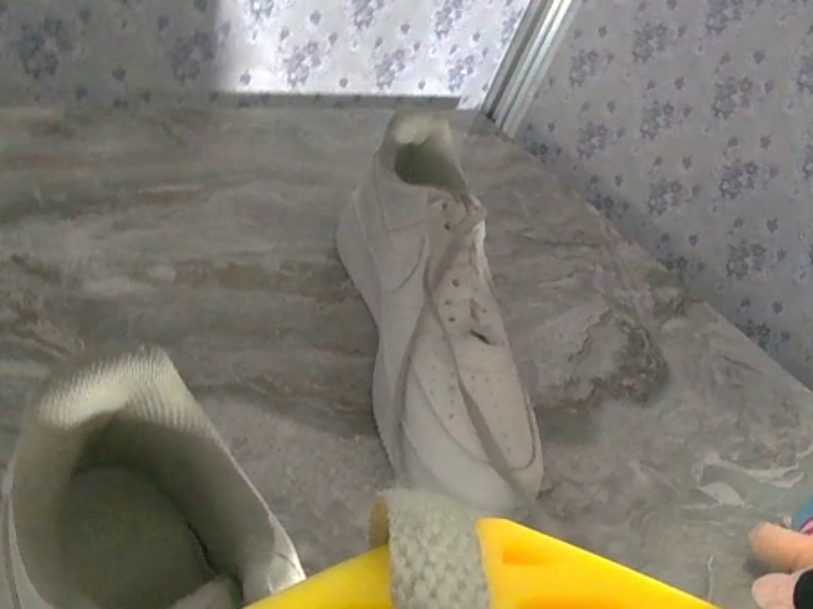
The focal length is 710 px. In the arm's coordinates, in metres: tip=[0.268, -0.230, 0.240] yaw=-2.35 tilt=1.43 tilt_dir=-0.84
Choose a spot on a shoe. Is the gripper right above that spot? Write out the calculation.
Shoe: at (134, 534)
Going straight down, the gripper lands: below the picture
Gap right in the picture ≈ -0.057 m
Gap up in the picture ≈ 0.101 m
Picture right, in the arm's axes = (cos(yaw), sin(yaw)) = (cos(-2.35), sin(-2.35)) = (-0.703, -0.711)
Picture up, in the arm's axes = (-sin(yaw), cos(yaw)) = (0.711, -0.703)
Move = gap right × picture right + gap up × picture up = -0.057 × (-0.703, -0.711) + 0.101 × (0.711, -0.703) = (0.112, -0.030) m
Target = tip + move = (0.268, -0.230) + (0.112, -0.030) = (0.380, -0.260) m
Length of the move = √(0.112² + (-0.030)²) = 0.116 m
Lined up (within 0.02 m)? 0.116 ≥ 0.02, so no
